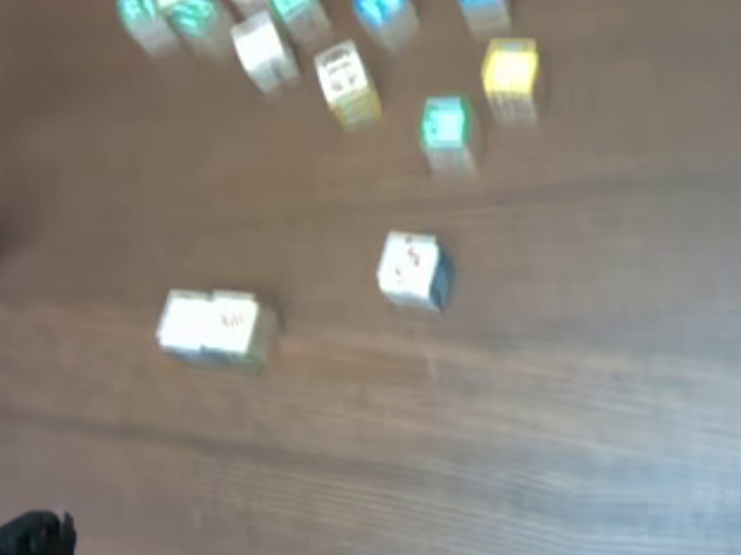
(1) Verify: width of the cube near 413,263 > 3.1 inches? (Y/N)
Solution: N.
